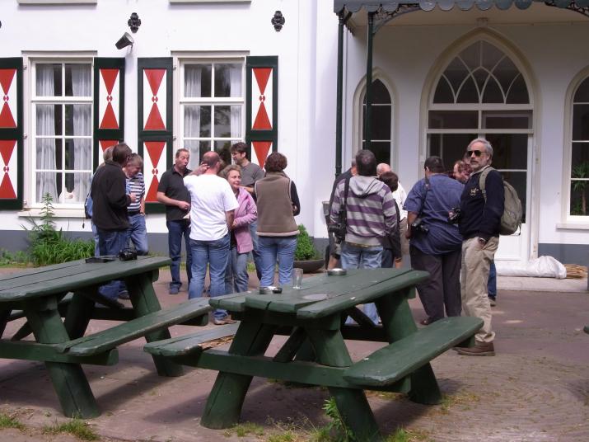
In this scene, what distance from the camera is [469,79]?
12.3 metres

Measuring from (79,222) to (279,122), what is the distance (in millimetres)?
3359

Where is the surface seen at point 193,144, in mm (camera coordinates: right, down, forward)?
(-1515, -1139, 13039)

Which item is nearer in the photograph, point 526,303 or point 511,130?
point 526,303

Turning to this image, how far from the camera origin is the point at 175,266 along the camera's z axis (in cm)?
979

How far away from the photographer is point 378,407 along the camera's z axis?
529cm

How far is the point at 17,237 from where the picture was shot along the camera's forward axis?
13148 mm

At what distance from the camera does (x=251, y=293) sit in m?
4.84

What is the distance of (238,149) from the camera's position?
10.0 metres

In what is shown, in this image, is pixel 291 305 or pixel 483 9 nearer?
pixel 291 305

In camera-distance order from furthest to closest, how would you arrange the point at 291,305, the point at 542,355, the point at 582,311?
the point at 582,311 > the point at 542,355 > the point at 291,305

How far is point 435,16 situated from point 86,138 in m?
5.49

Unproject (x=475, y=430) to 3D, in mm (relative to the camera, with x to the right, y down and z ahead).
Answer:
(1017, 1172, 4895)

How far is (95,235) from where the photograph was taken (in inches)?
350

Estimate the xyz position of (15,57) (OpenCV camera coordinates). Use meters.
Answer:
(-4.19, -2.45, 13.07)

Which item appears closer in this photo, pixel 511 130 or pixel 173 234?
pixel 173 234

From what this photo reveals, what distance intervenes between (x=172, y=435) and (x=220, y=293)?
3.07m

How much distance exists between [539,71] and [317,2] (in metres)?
3.23

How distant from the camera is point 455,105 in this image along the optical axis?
1230cm

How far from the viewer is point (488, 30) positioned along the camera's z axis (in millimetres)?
12070

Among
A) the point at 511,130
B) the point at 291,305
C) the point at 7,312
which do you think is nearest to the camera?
the point at 291,305

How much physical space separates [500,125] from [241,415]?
8188mm

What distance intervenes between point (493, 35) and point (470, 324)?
24.9 feet
